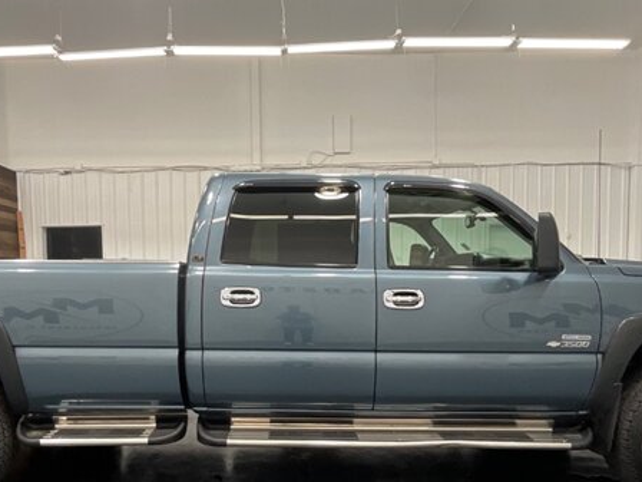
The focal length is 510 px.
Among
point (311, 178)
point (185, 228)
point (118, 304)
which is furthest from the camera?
point (185, 228)

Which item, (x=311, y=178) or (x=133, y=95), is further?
(x=133, y=95)

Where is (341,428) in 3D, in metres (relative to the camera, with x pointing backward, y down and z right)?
(-2.65, 1.01, 0.11)

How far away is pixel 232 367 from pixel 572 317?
5.97 feet

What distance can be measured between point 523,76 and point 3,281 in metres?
7.98

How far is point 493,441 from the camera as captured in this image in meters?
2.60

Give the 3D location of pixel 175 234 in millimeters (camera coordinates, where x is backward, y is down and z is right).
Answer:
(-7865, -71, -2294)

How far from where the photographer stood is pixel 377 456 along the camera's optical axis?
11.4ft

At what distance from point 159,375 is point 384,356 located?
3.94 feet

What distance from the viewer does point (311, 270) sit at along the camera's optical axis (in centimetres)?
274

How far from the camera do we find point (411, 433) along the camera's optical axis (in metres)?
2.60

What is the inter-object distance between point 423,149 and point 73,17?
17.1 ft

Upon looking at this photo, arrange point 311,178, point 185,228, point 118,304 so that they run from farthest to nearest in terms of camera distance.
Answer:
point 185,228 → point 311,178 → point 118,304

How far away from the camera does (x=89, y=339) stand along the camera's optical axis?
2546 mm

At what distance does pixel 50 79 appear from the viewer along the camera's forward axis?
789 cm

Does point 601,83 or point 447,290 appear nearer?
point 447,290

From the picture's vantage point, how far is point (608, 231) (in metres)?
8.30

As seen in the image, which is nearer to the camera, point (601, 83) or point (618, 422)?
point (618, 422)

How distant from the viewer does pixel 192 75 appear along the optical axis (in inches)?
317

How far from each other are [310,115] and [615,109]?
4.65 metres

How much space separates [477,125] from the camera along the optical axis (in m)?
8.35

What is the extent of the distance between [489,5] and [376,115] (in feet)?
6.63

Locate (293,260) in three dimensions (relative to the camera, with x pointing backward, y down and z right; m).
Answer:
(-2.84, 0.12, -0.17)
